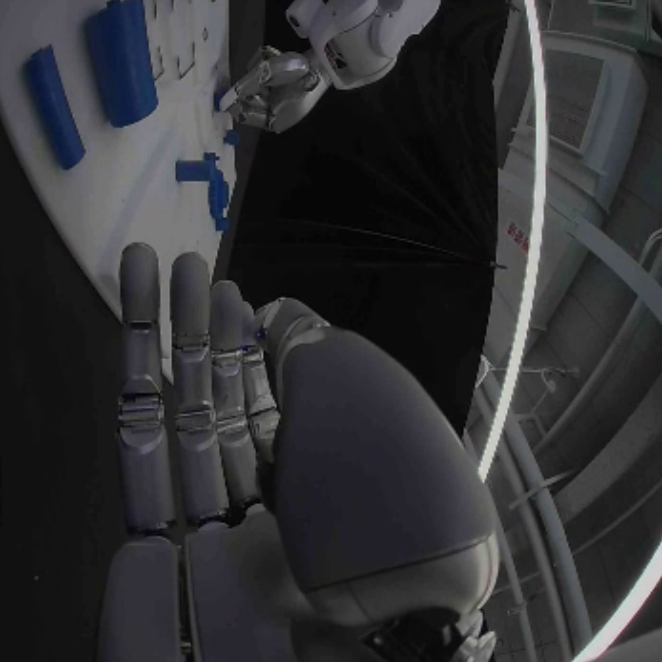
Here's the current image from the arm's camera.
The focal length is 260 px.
**What distance separates the spot at pixel (531, 388) from the spot at pixel (538, 340)? Measure in centimeters.**
41.0 centimeters

**The spot at pixel (321, 166) is how far from the camera? Measure in centimeters.**
82.5 centimeters

**I'd like the distance from the camera to the spot at pixel (113, 260). Measure in centimeters.**
12.1 centimeters

